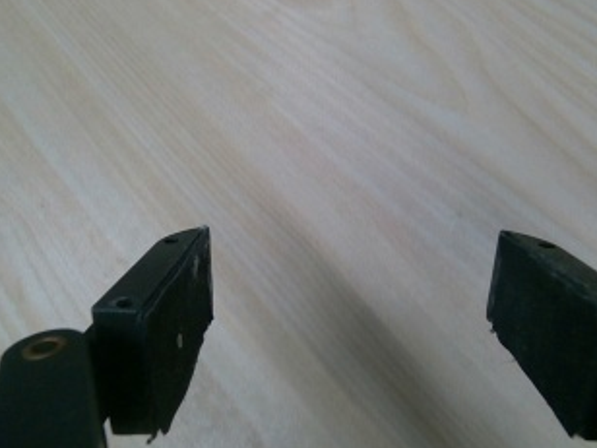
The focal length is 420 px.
Q1. Can you tell if the spot at (x=345, y=417) is more than 30 cm away from the camera? (Y/N)
A1. N

Q2. Quick one: depth of the spot at (x=190, y=224)?
A2. approximately 15.6 cm

Q3. how far is the spot at (x=413, y=264) from the spot at (x=431, y=241) in real life
A3. approximately 1.0 cm

Q4. What distance separates the spot at (x=413, y=264) from the camera?
A4. approximately 14.4 cm

